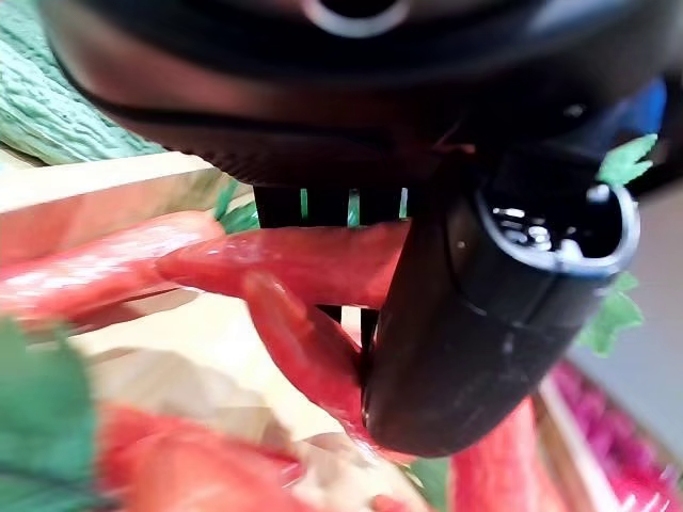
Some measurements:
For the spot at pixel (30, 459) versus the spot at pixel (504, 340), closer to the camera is the spot at pixel (504, 340).
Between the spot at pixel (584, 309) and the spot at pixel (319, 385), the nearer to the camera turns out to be the spot at pixel (584, 309).
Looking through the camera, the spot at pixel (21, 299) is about 10.3 cm away.
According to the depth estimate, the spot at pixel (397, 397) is 7.5 cm from the camera.
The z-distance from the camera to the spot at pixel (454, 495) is 10.9 cm.
